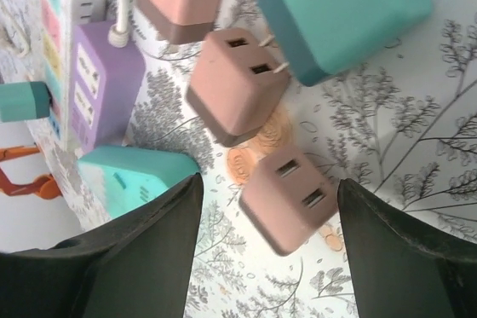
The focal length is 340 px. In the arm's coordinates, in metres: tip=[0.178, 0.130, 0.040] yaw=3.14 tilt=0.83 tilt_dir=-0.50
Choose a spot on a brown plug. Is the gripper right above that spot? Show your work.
Brown plug: pixel (289, 210)
Going straight down, the gripper lands at: (276, 181)
Gap right in the picture ≈ 0.012 m
Gap up in the picture ≈ -0.008 m
Picture right, in the arm's axes = (cos(yaw), sin(yaw)) = (cos(3.14), sin(3.14)) = (-1.000, 0.002)
Picture up, in the arm's axes = (-sin(yaw), cos(yaw)) = (-0.002, -1.000)
Move = gap right × picture right + gap up × picture up = 0.012 × (-1.000, 0.002) + (-0.008) × (-0.002, -1.000) = (-0.012, 0.008) m
Target = tip + move = (0.178, 0.130) + (-0.012, 0.008) = (0.166, 0.138) m
Length of the move = √((-0.012)² + 0.008²) = 0.014 m
Lined up (within 0.02 m)? 0.014 < 0.02, so yes
